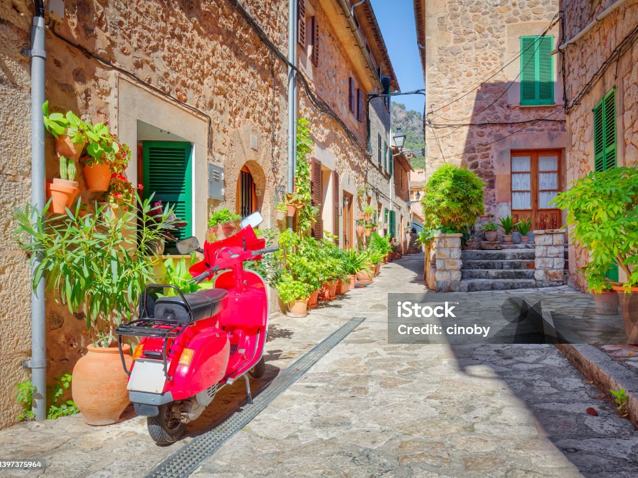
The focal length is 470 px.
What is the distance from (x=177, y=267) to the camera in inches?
150

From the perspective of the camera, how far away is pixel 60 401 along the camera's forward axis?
3017 mm

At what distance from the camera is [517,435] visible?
2.62 metres

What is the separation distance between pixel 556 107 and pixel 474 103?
2.00 m

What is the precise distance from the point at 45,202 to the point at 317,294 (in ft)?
16.2

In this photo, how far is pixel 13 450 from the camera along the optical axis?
2.43 m

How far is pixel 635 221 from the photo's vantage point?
3696 millimetres

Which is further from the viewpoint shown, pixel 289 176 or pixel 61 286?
pixel 289 176

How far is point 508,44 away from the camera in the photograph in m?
12.2

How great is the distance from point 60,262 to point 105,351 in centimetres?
59

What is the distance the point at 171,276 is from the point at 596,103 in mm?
6462

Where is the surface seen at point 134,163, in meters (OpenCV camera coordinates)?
(-1.46, -0.60, 3.75)

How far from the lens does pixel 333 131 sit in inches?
395

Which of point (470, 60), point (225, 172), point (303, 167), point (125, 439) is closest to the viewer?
point (125, 439)

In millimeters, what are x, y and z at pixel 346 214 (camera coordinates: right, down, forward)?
(699, -623, 12034)

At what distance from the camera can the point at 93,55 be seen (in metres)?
3.38

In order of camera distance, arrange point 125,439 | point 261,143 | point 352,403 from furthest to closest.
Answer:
point 261,143 → point 352,403 → point 125,439

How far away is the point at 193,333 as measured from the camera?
2.61 meters

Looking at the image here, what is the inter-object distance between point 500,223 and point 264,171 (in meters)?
7.47

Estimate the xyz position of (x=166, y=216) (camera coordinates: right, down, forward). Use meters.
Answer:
(-1.05, -0.15, 3.26)

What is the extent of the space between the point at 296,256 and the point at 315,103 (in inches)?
129

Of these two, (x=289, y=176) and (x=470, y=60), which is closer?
(x=289, y=176)
